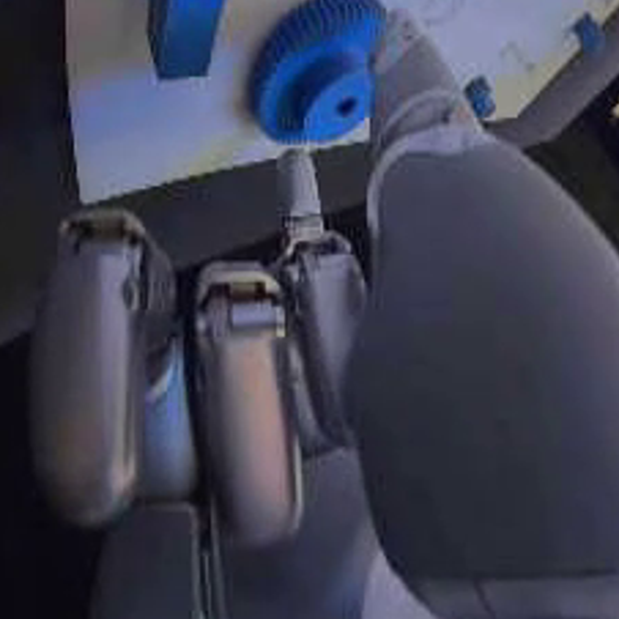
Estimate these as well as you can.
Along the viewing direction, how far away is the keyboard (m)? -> No keyboard in view, so I can't say.
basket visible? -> no
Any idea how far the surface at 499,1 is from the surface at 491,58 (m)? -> They're about 0.056 meters apart.
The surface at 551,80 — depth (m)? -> Approximately 0.302 meters.
